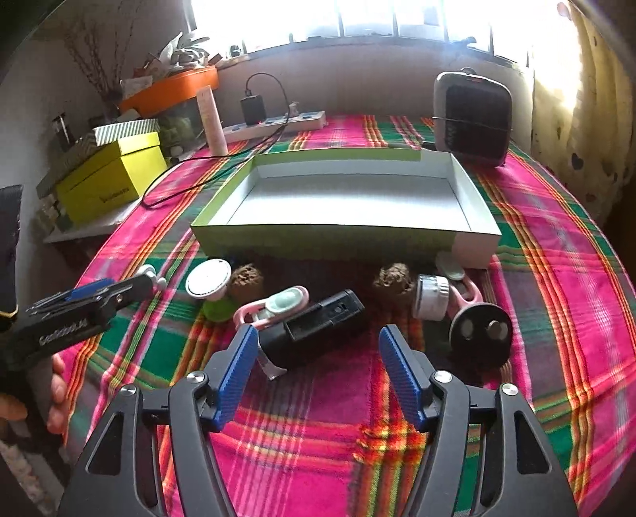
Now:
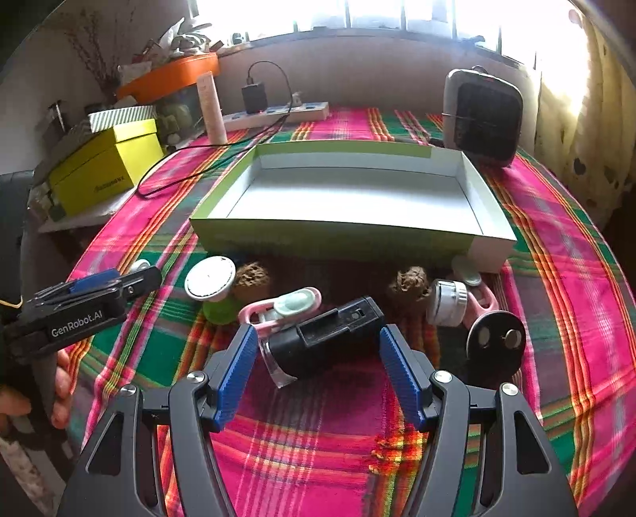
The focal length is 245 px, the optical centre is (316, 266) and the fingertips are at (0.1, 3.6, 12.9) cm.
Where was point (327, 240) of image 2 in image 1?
[319, 241]
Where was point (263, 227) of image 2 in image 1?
[260, 231]
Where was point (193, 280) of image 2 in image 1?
[192, 280]
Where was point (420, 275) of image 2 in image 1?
[402, 271]
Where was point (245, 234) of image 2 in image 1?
[243, 239]
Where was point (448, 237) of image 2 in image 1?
[433, 235]
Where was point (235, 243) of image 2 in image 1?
[233, 247]
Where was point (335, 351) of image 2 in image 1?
[321, 344]
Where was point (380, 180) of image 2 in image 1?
[372, 184]
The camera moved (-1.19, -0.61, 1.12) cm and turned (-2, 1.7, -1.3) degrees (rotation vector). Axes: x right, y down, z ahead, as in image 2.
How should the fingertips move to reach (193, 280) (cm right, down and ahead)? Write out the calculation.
In image 1: (192, 280)
Lens distortion: small
With the camera's turn undone = (192, 280) rotated by (2, -1.7, 1.3) degrees = (183, 269)
Shift in y = 269 - 280 = -11 px
Pixels from centre = 269 - 266 = 3 px
Depth = (focal length · move down - pixels from centre · move ahead) / shift = (245 · (-0.61) - 3 · 1.12) / (-11) = (-149.45 - 3.36) / (-11) = -152.81 / (-11) = 13.9 cm
Right of the camera ≈ -7.7 cm
Down from the camera ≈ 0.9 cm
Offset = (right, down, depth) - fingertips = (-7.7, 0.9, 13.9) - (0.1, 3.6, 12.9) = (-7.8, -2.7, 1.0) cm
Between the fingers? no
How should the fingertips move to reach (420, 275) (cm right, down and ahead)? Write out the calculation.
In image 1: (402, 271)
Lens distortion: too large to triangulate
Estimated depth ≈ 12.9 cm
Right of the camera ≈ 5.9 cm
Down from the camera ≈ 0.5 cm
Offset = (right, down, depth) - fingertips = (5.9, 0.5, 12.9) - (0.1, 3.6, 12.9) = (5.8, -3.1, 0.0) cm
Between the fingers? no
